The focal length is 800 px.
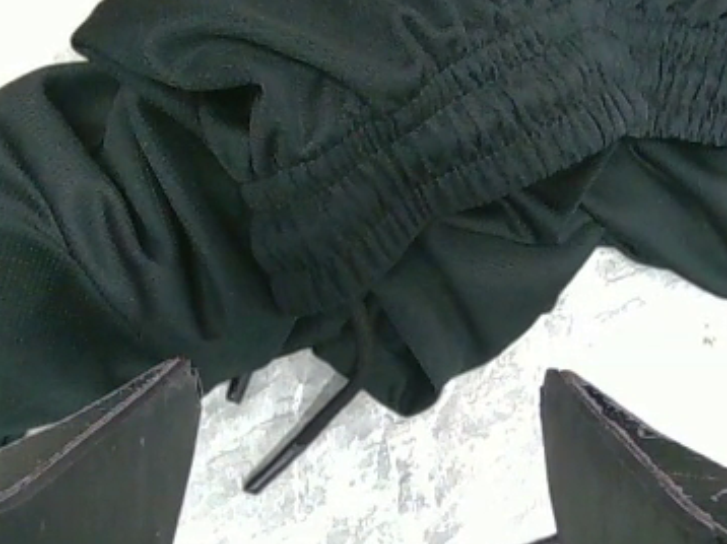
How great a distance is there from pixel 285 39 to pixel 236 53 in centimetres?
1.3

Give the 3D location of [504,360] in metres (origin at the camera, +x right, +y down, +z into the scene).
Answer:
(0.061, 0.038, 0.340)

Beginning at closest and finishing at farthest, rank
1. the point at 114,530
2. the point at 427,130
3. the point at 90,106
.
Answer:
the point at 114,530
the point at 427,130
the point at 90,106

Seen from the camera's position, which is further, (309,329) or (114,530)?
(309,329)

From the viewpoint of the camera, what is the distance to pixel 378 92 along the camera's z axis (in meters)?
0.206

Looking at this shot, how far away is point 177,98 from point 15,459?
14.9 centimetres

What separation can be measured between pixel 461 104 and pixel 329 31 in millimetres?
42

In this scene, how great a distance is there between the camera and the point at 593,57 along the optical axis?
24.4cm

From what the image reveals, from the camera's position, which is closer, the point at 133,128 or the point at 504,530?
the point at 133,128

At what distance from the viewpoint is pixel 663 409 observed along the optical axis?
0.373 m

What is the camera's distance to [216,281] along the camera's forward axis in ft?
0.774

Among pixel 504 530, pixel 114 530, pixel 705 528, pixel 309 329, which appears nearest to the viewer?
pixel 705 528

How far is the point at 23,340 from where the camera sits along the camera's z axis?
23.7 centimetres

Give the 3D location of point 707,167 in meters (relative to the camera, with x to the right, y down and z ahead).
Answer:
(0.134, -0.041, 0.303)

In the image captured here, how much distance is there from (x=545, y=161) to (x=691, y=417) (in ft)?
0.684

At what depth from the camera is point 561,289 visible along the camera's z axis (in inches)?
12.41

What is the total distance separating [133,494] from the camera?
0.377 ft

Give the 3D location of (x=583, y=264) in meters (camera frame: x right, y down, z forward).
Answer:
(0.089, -0.003, 0.317)

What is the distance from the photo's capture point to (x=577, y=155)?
235mm

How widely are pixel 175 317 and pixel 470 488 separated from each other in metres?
0.169

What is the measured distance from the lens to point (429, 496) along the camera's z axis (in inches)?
13.23

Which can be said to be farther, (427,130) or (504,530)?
(504,530)

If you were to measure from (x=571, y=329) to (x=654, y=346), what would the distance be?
0.048 m
